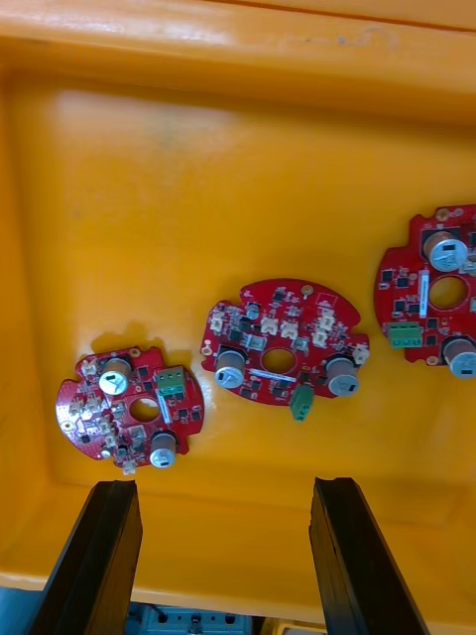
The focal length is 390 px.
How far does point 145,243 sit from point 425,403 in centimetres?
19.8

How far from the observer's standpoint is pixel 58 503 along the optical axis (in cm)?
28.2

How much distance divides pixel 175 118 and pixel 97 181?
5.0 centimetres

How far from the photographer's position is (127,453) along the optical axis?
0.850ft

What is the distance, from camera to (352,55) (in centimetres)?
11.4

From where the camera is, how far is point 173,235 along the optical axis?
207 millimetres

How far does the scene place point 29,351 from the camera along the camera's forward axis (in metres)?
0.237

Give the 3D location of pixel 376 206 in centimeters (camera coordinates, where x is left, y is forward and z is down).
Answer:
(-7.4, 19.5, -5.1)

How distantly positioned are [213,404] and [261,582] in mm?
129

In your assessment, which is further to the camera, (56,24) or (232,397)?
(232,397)

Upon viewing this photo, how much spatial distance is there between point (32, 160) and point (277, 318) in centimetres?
14.9

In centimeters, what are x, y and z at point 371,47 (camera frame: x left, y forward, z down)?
(-4.2, 11.3, -7.7)

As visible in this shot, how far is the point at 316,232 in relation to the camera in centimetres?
20.2

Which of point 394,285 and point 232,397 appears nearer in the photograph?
point 394,285

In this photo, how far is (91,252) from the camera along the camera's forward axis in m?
0.214

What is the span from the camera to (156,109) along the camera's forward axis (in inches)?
7.14

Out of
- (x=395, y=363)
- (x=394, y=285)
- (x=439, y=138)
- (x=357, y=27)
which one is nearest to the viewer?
(x=357, y=27)

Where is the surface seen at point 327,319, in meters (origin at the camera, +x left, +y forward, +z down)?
(-0.051, 0.202, 0.006)

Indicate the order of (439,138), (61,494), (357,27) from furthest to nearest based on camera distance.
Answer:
(61,494)
(439,138)
(357,27)

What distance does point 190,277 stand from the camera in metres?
0.217

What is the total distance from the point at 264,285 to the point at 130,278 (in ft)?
0.249

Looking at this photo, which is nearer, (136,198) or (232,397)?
(136,198)

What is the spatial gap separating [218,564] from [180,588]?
0.096 ft
